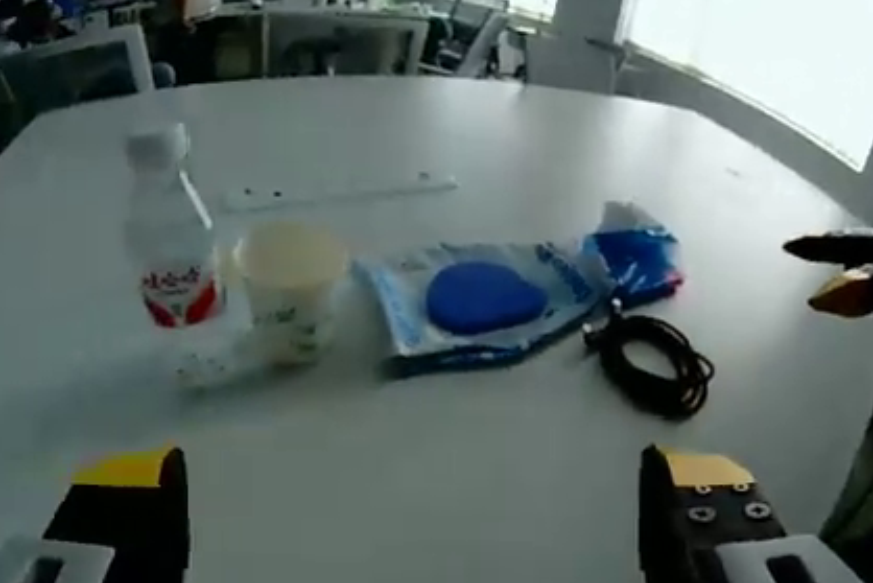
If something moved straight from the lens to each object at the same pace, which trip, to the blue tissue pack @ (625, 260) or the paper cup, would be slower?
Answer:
The blue tissue pack
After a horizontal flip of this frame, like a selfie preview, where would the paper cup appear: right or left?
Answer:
Right
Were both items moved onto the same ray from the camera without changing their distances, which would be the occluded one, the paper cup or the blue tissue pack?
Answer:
The blue tissue pack
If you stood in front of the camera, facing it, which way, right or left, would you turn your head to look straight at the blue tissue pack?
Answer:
Left
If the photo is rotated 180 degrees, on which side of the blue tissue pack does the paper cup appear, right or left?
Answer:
Right
